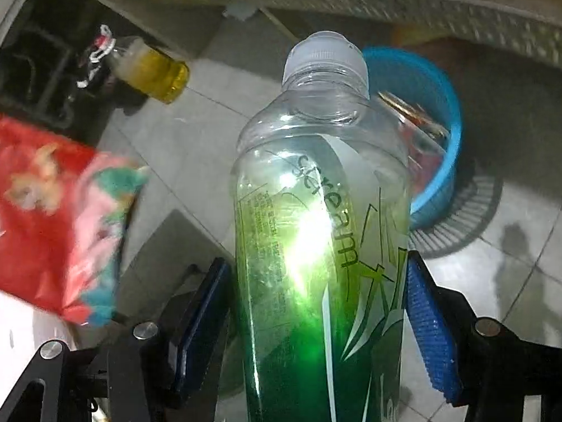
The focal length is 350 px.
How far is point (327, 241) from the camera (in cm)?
9.3
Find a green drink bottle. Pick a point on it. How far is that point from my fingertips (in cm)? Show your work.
Where the fingertips would meet: at (317, 273), depth ≈ 12.9 cm
Green drink bottle: at (322, 195), depth ≈ 9.7 cm
Forward = object depth - fingertip depth = 9.7 - 12.9 = -3.2 cm
Right of the fingertips ≈ 0.1 cm
Down from the fingertips ≈ -3.2 cm
Distance = √(forward² + right² + down²) = √((-3.2)² + 0.1² + (-3.2)²) = 4.5 cm
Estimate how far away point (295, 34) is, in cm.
59.8
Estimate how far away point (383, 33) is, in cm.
69.0
